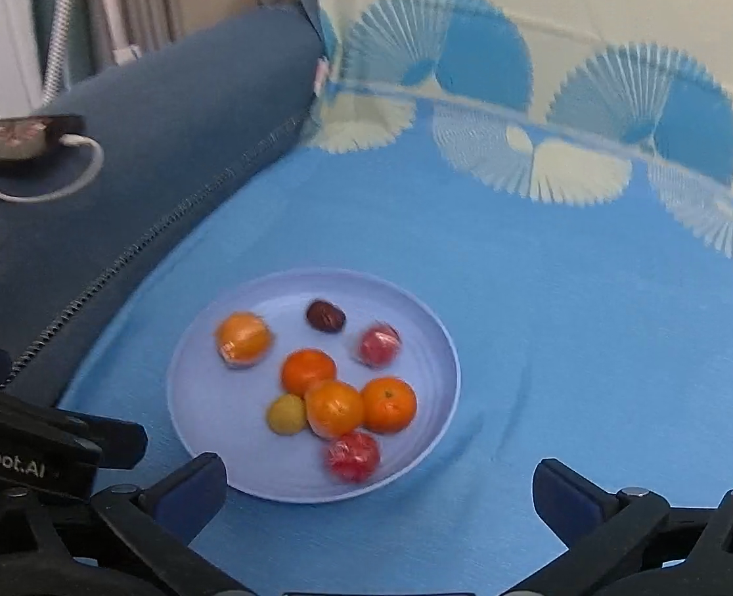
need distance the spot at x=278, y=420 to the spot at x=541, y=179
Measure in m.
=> ~0.429 m
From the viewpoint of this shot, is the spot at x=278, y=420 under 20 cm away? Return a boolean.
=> false
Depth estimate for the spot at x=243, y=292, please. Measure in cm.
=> ~38.0 cm
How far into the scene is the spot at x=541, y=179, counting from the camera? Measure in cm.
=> ~55.5 cm
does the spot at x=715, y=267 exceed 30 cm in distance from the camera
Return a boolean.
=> true
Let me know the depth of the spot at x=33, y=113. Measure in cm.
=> ~37.6 cm
